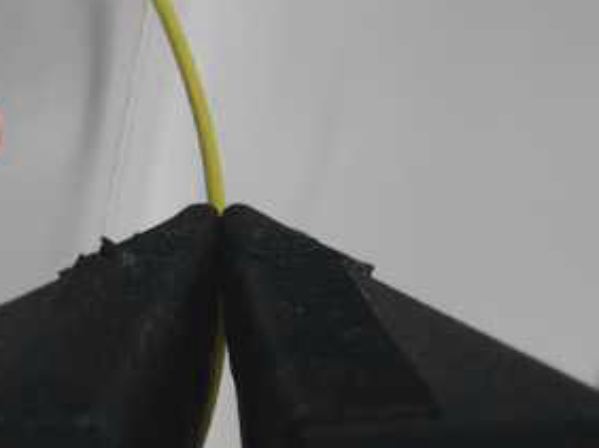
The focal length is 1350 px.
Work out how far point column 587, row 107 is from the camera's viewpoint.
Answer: approximately 21.7 centimeters
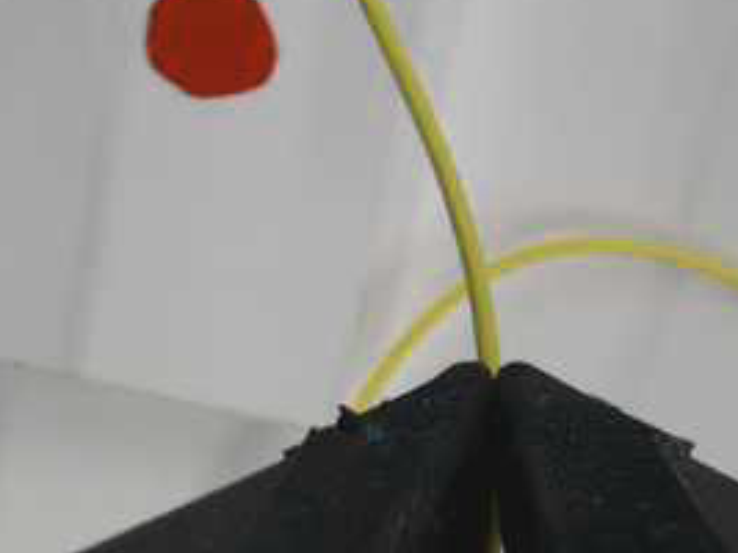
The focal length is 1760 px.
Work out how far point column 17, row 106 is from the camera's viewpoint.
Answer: approximately 22.8 centimeters
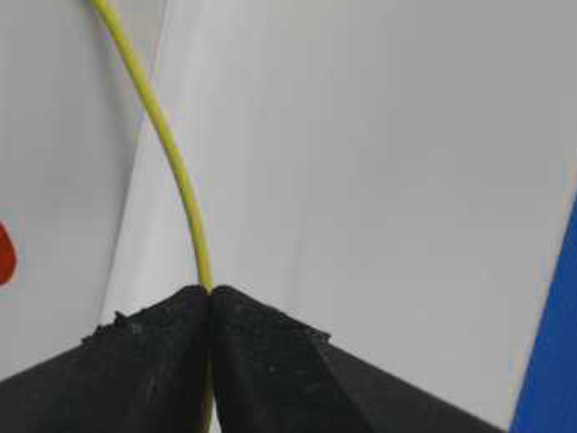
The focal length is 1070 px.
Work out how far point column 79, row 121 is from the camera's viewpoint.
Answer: approximately 18.3 centimeters
